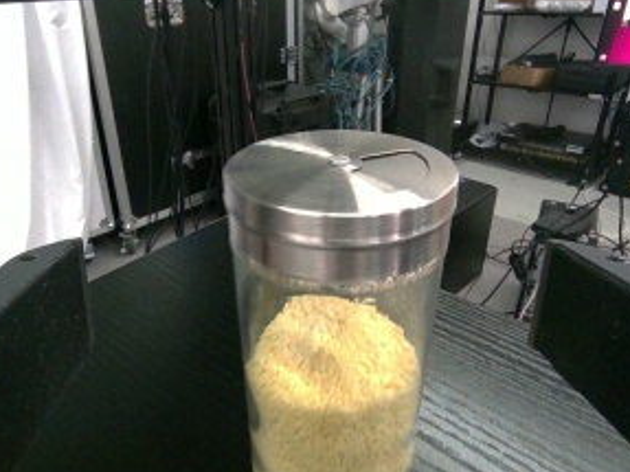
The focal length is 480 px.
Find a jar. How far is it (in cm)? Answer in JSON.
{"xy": [341, 194], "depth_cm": 9.0}
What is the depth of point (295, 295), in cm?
9.4
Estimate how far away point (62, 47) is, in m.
1.499
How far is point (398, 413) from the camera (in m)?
0.113
